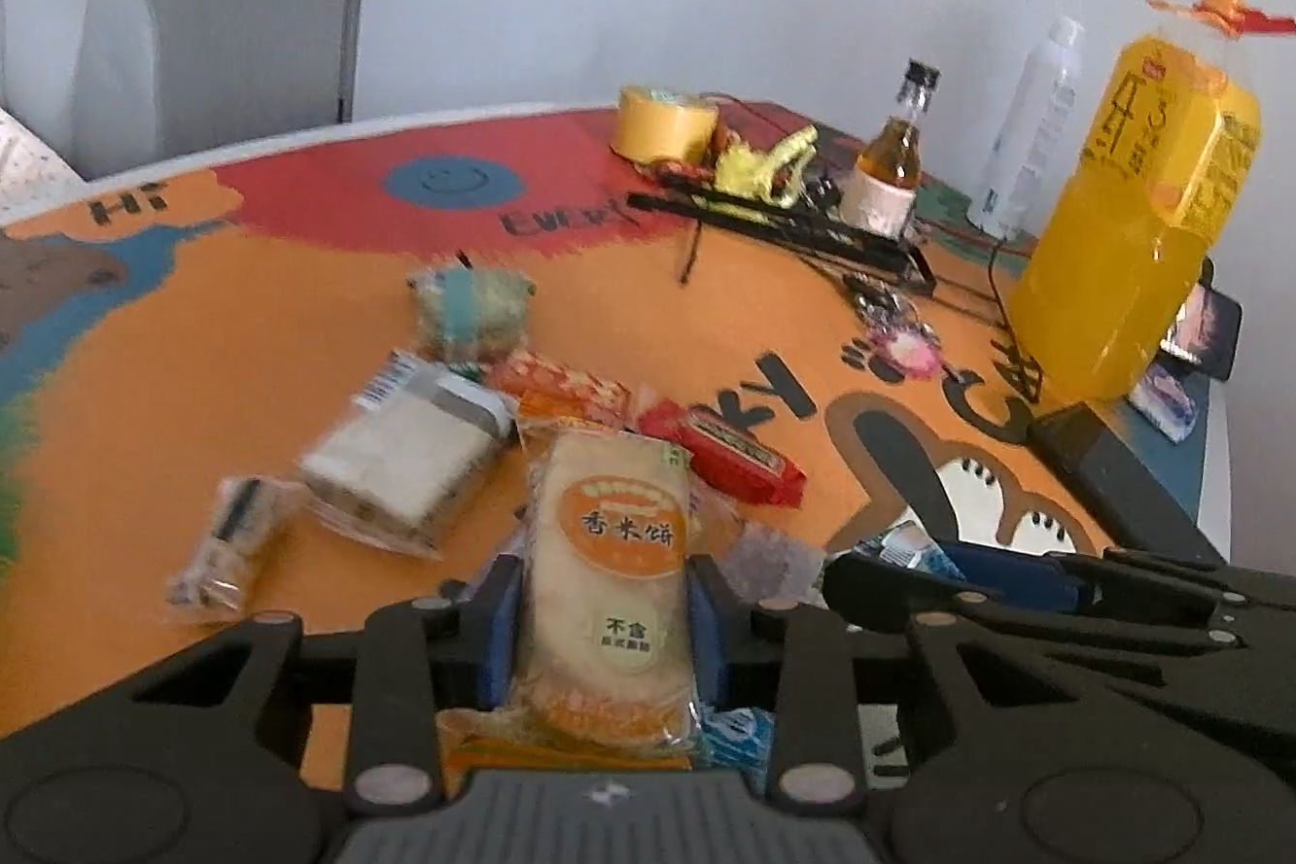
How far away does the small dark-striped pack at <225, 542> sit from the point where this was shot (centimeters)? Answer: 19.5 cm or so.
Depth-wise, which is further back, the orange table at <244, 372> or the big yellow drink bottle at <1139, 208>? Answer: Farther: the big yellow drink bottle
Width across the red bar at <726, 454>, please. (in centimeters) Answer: The red bar at <726, 454>: about 2.4 cm.
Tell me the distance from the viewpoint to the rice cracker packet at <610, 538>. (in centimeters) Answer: It's about 14.5 cm away.
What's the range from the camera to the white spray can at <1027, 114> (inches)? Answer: Its depth is about 22.0 in.
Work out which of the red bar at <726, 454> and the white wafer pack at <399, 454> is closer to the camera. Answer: The white wafer pack is closer to the camera.
